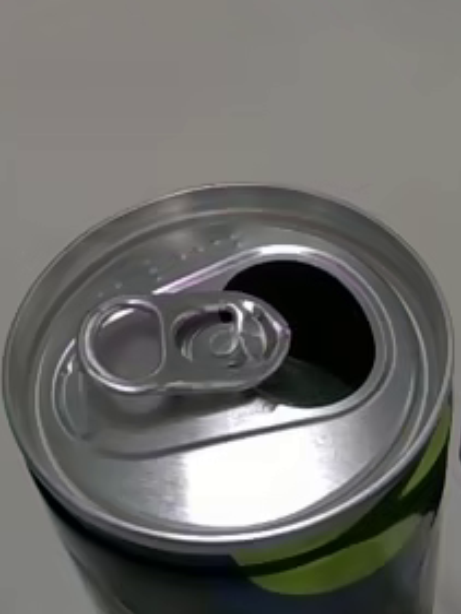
The depth of pixel column 16, row 99 is 324 mm.
Comparing pixel column 75, row 22 with pixel column 280, row 508, the object at greater depth is pixel column 75, row 22.
Looking through the camera, pixel column 33, row 492 is about 209 mm away.
Seen from the camera, pixel column 31, row 223 lies at a depth of 274 mm.
The distance from the camera to pixel column 132, row 490 is 92 mm.
Seen from the camera, pixel column 210, row 547 lies at a depth of 88 mm.
Taking depth into account, pixel column 33, row 492 and pixel column 132, row 490 are 126 mm apart.
